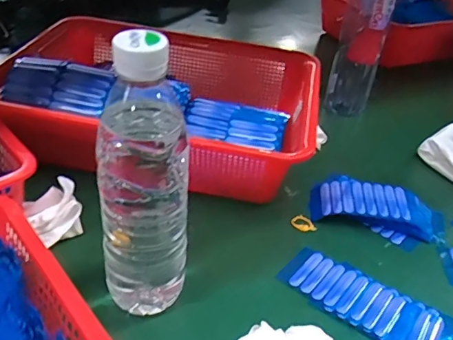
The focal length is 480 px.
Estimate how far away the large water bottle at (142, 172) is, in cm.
34.8
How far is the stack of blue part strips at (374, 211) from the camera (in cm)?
51.7
